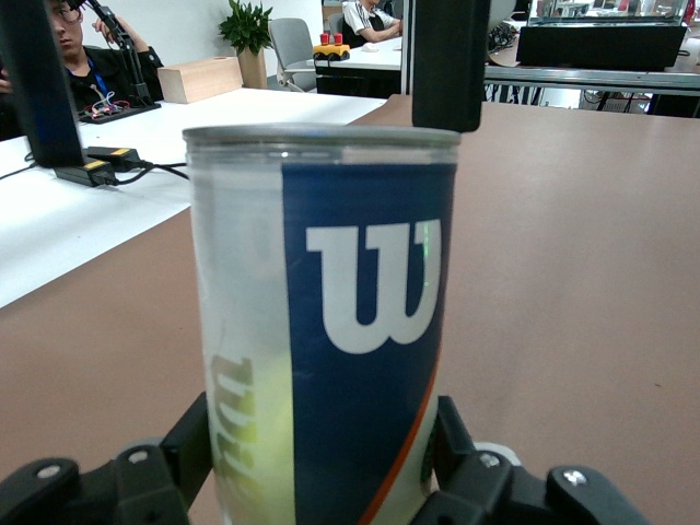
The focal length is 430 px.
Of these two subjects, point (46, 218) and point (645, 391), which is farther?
point (46, 218)

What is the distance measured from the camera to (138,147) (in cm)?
88.4

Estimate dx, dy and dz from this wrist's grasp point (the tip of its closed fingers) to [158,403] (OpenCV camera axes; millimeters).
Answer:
(-134, 38, 146)

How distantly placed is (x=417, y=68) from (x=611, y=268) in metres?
0.38

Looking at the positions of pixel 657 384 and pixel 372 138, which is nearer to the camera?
pixel 372 138

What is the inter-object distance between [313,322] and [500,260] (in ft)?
1.33

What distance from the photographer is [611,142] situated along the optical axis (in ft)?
2.59

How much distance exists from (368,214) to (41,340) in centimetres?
40.8

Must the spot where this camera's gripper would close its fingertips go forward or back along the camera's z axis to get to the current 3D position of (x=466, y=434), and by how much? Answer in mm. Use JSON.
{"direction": "back", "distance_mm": 37}

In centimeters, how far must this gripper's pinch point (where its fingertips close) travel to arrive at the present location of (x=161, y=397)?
20.4

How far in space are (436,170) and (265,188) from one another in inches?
1.45

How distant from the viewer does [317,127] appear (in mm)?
80

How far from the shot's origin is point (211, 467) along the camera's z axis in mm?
144

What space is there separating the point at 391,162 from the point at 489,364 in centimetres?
28.6

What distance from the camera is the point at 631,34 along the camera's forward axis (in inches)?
57.39

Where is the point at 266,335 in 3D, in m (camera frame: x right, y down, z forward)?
(-0.019, 0.015, 0.092)

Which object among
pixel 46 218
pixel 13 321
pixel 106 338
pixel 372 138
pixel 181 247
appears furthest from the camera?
pixel 46 218

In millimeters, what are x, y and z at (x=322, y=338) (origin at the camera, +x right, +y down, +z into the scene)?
(-7, 15, 91)

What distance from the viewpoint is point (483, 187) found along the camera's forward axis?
629 millimetres

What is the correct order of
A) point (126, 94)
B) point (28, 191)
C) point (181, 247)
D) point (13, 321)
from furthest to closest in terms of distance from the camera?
point (126, 94) > point (28, 191) > point (181, 247) > point (13, 321)

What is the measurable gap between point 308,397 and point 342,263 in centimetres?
3.2

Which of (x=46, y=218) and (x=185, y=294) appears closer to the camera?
(x=185, y=294)

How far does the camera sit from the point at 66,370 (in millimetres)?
342

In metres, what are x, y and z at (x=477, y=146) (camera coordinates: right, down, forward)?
(0.233, -0.228, 0.796)

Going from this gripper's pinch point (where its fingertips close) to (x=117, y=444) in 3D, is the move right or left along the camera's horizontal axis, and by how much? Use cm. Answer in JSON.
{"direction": "left", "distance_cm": 14.8}

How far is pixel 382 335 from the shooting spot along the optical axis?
0.10 m

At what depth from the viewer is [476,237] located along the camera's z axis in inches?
19.89
